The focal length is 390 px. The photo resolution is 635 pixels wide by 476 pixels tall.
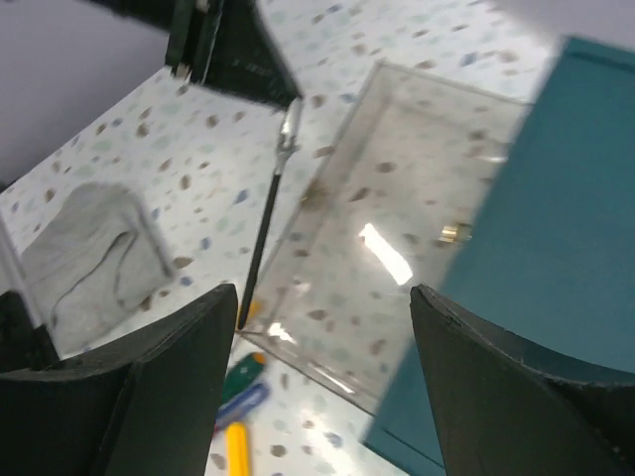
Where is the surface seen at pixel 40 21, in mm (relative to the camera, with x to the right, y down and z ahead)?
(-339, -265, 459)

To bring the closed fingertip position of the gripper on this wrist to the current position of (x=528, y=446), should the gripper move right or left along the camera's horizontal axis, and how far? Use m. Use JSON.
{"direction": "right", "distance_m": 0.035}

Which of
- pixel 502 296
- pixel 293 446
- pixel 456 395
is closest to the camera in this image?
pixel 456 395

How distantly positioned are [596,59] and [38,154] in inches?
27.50

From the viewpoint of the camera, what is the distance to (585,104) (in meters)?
0.273

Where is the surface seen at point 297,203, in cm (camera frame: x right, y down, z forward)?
(-3.4, -4.9, 47.4)

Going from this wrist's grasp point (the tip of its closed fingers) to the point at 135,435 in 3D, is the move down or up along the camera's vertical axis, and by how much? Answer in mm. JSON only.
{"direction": "down", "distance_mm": 18}

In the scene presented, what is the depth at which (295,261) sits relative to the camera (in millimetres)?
456

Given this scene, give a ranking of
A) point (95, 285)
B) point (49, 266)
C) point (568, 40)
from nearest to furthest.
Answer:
point (568, 40) < point (95, 285) < point (49, 266)

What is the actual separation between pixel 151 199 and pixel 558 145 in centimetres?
46.4

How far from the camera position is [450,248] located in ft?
1.395

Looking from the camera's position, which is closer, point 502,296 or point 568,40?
point 502,296

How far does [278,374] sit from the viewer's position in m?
0.428

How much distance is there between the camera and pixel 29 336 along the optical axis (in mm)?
484

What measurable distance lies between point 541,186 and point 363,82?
0.995 ft

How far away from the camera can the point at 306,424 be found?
1.342ft

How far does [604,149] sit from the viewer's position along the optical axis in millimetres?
263

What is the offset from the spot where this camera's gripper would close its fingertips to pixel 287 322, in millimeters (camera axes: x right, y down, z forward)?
(-42, 71, 291)

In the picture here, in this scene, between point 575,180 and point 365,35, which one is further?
point 365,35

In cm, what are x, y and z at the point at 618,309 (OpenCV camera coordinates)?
(18.1, 4.1, 23.8)

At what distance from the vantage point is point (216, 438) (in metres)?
0.423

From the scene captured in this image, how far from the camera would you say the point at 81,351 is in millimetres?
467

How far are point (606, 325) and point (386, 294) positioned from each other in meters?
0.217

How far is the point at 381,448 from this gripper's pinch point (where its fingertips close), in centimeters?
14.9

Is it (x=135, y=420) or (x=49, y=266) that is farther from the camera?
(x=49, y=266)

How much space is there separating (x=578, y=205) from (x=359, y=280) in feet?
0.758

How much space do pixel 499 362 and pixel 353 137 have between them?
435mm
